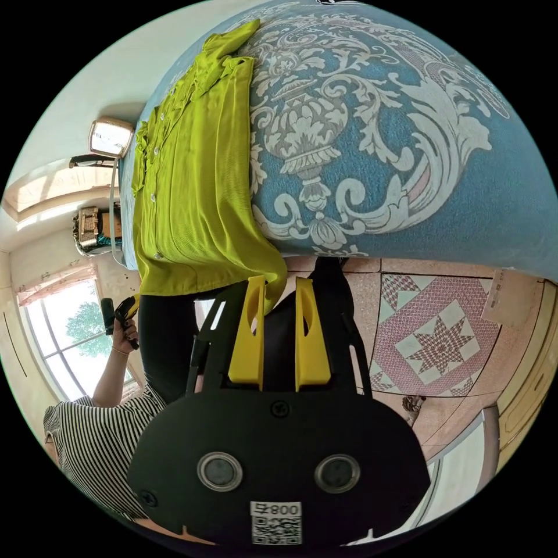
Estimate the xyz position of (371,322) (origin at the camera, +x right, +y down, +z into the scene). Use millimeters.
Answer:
(516, 223, 834)

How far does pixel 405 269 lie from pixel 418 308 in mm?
221

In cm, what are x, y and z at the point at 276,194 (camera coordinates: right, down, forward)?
(-0.4, -9.2, 15.4)

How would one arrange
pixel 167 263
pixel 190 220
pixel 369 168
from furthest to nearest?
pixel 167 263
pixel 190 220
pixel 369 168

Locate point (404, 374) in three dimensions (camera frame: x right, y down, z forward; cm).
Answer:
(77.9, 57.0, 74.9)

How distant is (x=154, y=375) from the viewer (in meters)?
0.408

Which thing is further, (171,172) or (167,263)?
(167,263)

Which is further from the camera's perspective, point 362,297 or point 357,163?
point 362,297

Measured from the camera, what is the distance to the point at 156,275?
46.2 centimetres

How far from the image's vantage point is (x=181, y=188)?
25.8 centimetres

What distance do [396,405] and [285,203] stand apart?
56.08 inches

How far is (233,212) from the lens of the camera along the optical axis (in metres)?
0.184

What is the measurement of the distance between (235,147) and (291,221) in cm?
11.7

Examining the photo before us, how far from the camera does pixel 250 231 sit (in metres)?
0.191

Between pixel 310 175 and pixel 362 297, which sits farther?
pixel 362 297

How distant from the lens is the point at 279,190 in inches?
5.91

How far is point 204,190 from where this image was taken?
0.191m

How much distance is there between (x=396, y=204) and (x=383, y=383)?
1205 millimetres

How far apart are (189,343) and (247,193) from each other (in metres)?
0.580

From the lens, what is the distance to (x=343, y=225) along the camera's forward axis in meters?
0.144

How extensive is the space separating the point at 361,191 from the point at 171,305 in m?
0.622

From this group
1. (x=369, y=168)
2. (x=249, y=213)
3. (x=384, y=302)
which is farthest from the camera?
(x=384, y=302)

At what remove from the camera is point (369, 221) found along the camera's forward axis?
0.127m
